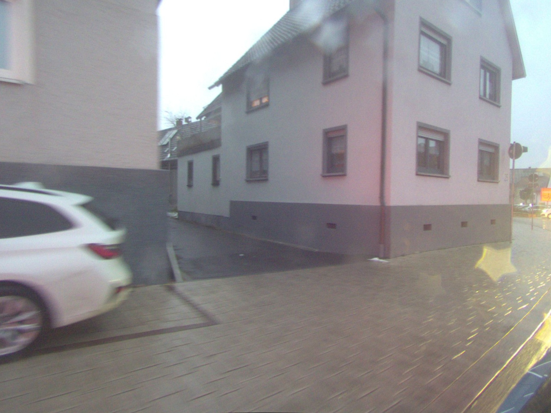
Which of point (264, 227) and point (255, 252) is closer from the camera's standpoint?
point (255, 252)

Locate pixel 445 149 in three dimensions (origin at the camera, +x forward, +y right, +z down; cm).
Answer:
(1068, 522, -169)

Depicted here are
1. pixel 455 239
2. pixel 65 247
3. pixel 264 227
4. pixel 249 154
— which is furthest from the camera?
pixel 249 154

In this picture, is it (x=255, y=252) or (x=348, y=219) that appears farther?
(x=348, y=219)

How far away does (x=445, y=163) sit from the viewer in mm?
10712

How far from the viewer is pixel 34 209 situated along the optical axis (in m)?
2.95

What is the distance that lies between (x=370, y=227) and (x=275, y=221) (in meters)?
4.23

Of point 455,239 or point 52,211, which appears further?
point 455,239

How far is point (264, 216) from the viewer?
13166mm

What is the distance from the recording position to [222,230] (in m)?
14.9

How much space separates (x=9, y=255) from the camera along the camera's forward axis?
9.14 feet

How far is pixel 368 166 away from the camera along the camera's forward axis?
370 inches

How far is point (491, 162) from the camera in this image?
1340 cm

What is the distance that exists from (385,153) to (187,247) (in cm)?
600

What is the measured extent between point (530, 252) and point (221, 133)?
12527 mm

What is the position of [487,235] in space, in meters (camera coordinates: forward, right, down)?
(12.31, 7.46, 0.98)

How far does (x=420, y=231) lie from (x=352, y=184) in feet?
7.24

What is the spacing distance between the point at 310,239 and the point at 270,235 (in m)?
2.19

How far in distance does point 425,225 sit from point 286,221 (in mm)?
4539

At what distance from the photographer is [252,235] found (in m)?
13.8

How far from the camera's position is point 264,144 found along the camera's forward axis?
44.3 ft

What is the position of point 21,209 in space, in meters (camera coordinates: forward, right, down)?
(2.97, -2.27, 0.03)

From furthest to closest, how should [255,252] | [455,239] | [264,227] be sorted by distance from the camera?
[264,227] → [455,239] → [255,252]
